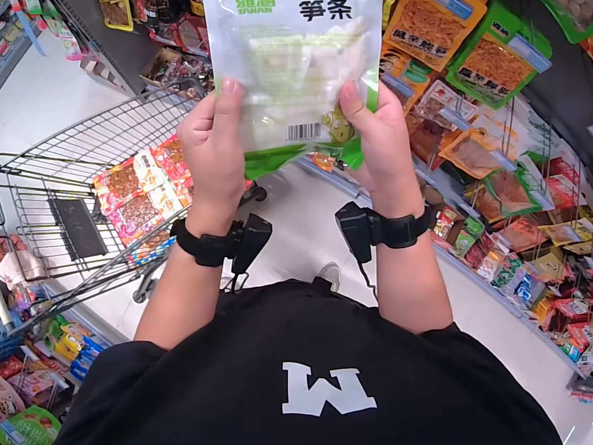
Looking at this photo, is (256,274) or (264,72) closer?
(264,72)

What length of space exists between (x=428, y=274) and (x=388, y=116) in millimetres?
190

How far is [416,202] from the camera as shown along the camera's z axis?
32.1 centimetres

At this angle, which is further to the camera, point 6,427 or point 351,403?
point 6,427

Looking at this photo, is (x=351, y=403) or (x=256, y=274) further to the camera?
(x=256, y=274)

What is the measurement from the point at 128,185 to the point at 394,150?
98.6 cm

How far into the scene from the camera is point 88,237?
830 mm

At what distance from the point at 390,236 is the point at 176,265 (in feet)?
0.765

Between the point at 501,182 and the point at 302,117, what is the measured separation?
881 millimetres

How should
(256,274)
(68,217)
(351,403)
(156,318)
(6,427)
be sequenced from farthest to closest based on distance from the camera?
(256,274)
(68,217)
(6,427)
(156,318)
(351,403)

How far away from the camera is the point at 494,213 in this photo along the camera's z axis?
4.137ft

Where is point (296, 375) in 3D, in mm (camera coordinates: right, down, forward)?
(4, 143, 276)

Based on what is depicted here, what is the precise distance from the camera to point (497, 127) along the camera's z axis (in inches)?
28.97

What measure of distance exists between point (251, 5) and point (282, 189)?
4.498 ft

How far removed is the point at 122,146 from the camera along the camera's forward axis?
961 mm

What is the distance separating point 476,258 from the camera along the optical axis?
1.309 metres

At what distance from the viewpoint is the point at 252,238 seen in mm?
351

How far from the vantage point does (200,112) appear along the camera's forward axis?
0.257 meters

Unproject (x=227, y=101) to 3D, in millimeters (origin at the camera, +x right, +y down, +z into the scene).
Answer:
(-54, -100, 245)

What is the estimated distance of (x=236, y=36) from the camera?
0.224 m

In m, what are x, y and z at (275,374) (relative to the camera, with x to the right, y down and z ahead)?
(-0.016, 0.139, 0.269)

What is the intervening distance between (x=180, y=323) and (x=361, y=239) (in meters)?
0.225

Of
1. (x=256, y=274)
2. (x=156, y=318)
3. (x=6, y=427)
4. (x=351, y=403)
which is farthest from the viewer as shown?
(x=256, y=274)
